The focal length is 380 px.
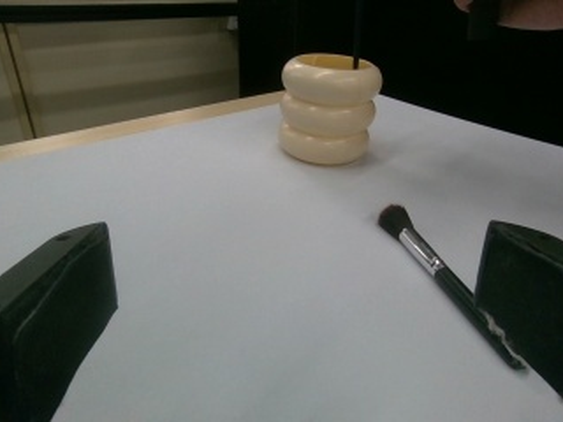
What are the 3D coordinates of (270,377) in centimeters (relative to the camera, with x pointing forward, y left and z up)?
(19.6, 0.6, -8.6)

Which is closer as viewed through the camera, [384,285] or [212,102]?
[384,285]

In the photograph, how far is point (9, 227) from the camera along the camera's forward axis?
0.908ft

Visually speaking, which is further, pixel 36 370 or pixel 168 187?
pixel 168 187

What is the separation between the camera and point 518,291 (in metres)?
0.077

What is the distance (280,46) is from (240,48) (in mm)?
258

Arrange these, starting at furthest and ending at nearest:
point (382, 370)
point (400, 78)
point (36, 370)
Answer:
point (400, 78) > point (382, 370) > point (36, 370)

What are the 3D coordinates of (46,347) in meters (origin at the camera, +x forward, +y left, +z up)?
(0.061, 0.040, -0.023)

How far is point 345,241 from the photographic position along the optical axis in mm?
303

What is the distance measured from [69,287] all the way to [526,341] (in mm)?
87

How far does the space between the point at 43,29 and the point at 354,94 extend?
1.338 m

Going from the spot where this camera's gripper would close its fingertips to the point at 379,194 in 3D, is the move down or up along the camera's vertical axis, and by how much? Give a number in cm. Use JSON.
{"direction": "up", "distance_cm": 2.4}

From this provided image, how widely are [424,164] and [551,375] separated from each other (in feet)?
1.299

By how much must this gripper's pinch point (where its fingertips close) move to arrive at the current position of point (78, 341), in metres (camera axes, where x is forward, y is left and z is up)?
(-0.042, 0.041, -0.018)

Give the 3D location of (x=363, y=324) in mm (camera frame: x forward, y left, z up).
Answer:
(233, -49, -68)

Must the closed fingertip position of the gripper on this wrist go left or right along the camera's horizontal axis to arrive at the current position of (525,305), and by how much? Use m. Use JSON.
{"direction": "right", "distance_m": 0.045}

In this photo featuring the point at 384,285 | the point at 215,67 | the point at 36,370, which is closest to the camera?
the point at 36,370

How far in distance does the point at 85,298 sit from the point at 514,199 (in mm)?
414

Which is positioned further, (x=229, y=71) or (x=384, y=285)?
(x=229, y=71)

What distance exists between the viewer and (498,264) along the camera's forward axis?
0.268 feet

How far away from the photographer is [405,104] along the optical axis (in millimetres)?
639

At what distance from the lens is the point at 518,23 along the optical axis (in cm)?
34.7

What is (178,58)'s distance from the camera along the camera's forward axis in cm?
164.1

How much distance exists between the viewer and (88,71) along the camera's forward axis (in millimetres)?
1401

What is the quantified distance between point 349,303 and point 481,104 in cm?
77.8

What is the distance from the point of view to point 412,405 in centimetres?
19.3

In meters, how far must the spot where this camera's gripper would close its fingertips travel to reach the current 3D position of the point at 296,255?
0.170
